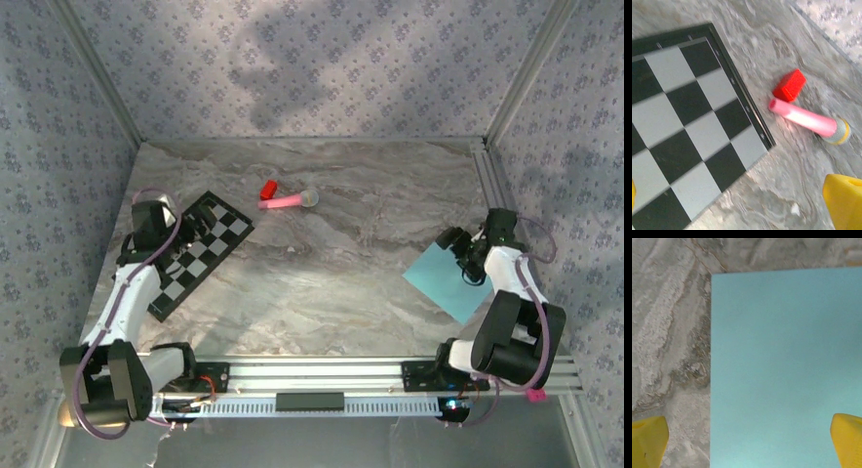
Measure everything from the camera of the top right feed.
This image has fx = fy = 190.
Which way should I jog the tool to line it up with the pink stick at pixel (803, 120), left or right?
Right.
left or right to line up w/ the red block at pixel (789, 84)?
Right.
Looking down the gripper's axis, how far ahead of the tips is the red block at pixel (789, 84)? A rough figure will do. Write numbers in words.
Twenty-three centimetres.
